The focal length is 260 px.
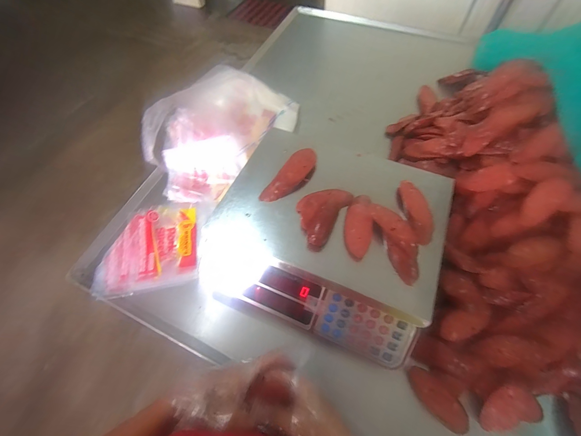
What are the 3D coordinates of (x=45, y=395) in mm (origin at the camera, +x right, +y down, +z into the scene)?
(-1081, 784, 1139)

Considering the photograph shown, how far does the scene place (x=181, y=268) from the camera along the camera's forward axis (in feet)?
1.618

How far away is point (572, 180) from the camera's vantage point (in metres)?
0.384

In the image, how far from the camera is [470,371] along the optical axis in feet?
1.230

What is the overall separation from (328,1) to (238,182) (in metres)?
2.192

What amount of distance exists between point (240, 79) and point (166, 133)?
0.231 metres

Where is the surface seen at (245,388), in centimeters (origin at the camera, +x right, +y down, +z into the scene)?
(-5.3, 19.7, 29.9)

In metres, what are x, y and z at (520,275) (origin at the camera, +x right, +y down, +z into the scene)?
(0.348, 0.087, 0.390)

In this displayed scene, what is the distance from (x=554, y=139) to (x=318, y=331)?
1.530 ft

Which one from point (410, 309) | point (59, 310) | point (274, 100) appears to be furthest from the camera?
point (59, 310)

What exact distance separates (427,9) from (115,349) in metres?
2.746

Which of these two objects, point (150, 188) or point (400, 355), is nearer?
point (400, 355)

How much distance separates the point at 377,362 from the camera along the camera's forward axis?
1.246 feet

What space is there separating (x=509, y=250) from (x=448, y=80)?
1.796 ft

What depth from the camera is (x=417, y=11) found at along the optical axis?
1.787 meters

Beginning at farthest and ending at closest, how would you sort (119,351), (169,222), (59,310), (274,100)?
(59,310)
(119,351)
(274,100)
(169,222)

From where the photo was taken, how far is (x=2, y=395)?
3.737 feet

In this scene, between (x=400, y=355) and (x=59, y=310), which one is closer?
(x=400, y=355)

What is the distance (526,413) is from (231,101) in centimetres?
76.2

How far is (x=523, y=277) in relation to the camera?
0.388 meters

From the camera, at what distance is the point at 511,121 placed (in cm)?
40.6

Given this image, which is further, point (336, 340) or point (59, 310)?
point (59, 310)

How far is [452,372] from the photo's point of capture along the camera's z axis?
1.239ft
